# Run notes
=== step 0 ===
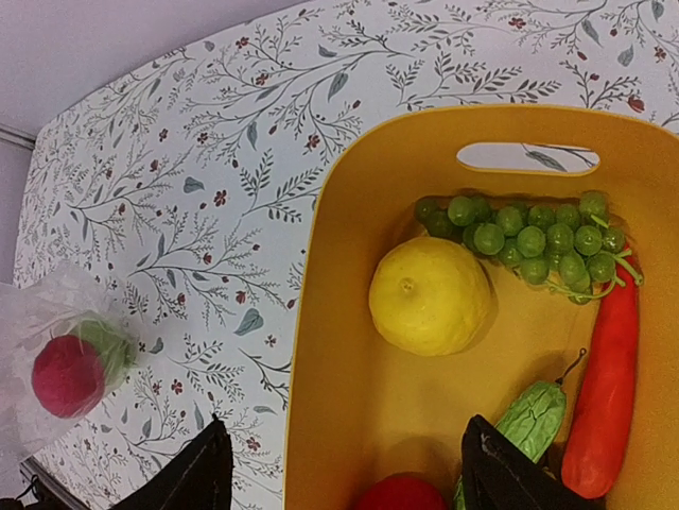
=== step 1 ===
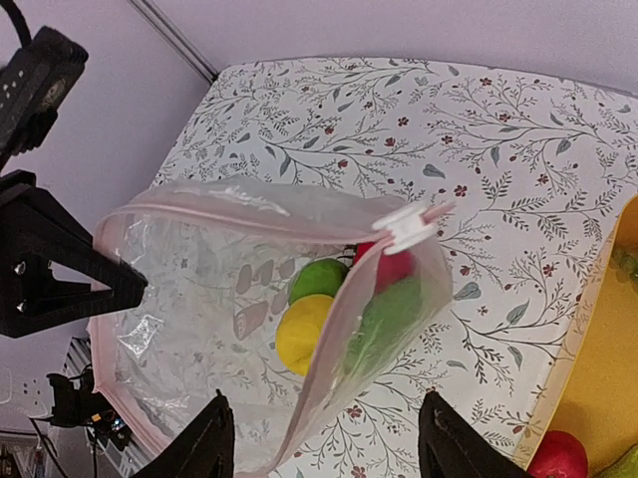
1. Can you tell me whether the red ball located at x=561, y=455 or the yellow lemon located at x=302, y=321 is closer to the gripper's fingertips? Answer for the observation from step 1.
The yellow lemon
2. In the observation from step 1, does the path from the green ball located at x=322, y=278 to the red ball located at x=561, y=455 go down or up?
Down
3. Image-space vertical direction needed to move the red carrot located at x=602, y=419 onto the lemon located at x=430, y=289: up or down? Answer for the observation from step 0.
Up
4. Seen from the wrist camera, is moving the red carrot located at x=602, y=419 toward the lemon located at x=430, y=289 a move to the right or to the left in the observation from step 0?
Left
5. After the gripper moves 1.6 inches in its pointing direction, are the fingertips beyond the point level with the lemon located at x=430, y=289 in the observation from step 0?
Nope
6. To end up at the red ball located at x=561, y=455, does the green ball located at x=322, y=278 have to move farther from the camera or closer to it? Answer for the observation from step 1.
Closer
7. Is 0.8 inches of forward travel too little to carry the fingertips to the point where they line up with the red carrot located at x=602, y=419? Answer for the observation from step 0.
Yep
